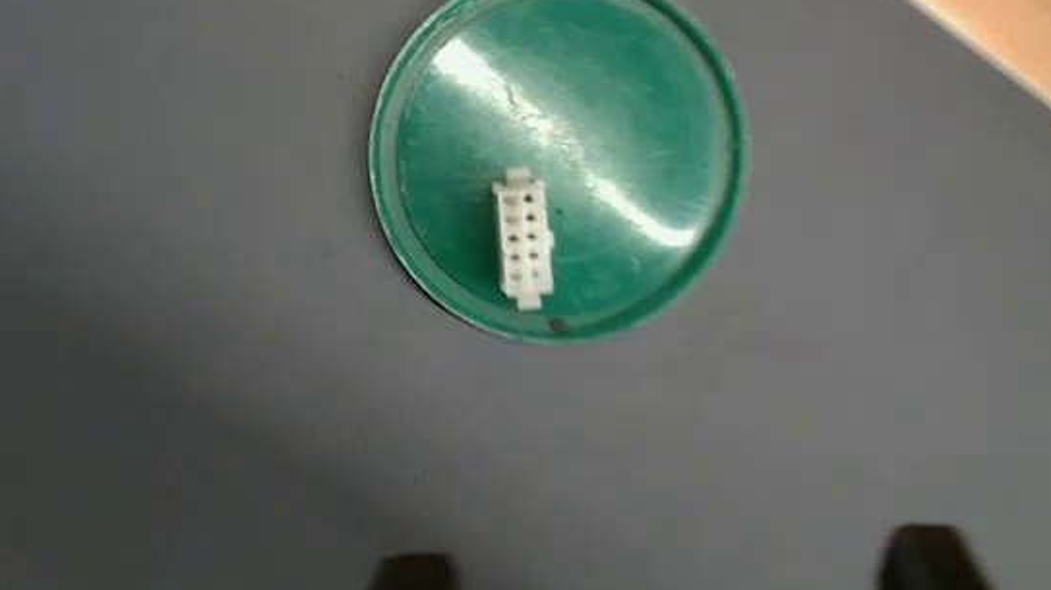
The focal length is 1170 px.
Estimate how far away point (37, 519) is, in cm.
26.9
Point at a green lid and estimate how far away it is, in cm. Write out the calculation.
Location: (635, 97)
Opposite edges: (368, 153), (746, 153)
Size in the image = 746 - 368 = 378 px
Real size ~ 9.3 cm
Distance from the camera = focal length * real size / size in the image = 1170 * 9.3 / 378 = 28.8 cm
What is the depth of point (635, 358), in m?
0.292
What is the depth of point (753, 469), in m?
0.298
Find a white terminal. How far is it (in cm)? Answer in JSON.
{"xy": [521, 236], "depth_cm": 26.8}
